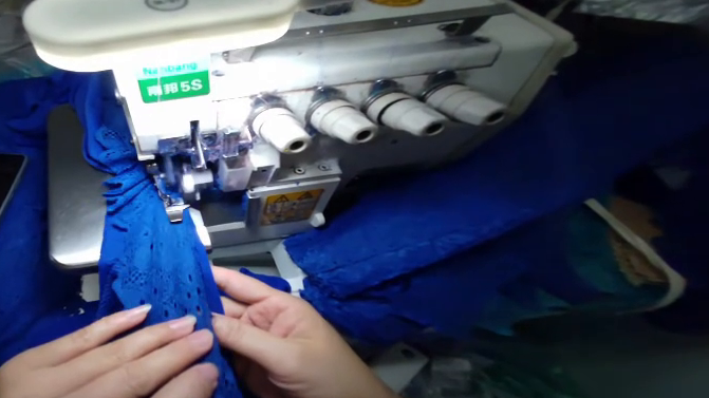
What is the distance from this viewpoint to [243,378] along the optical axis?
19.7cm

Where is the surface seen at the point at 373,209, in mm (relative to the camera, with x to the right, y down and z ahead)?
(14, 12, 325)

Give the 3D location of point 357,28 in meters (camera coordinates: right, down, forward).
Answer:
(0.002, -0.108, 0.177)

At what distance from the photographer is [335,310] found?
12.03 inches

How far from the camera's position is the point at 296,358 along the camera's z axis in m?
0.18

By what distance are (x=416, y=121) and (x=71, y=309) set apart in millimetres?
309

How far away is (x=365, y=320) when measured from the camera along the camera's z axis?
306 millimetres

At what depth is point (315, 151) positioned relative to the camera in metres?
0.25

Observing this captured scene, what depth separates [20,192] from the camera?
0.763 feet

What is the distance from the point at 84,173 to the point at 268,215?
158 millimetres

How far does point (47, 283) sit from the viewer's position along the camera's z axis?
213 millimetres

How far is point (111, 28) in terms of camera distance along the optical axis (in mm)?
68

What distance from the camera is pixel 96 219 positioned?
7.26 inches

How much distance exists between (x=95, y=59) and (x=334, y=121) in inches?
5.19

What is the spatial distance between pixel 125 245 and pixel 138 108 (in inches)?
4.66

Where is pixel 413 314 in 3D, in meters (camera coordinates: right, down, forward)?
(0.039, 0.119, 0.317)
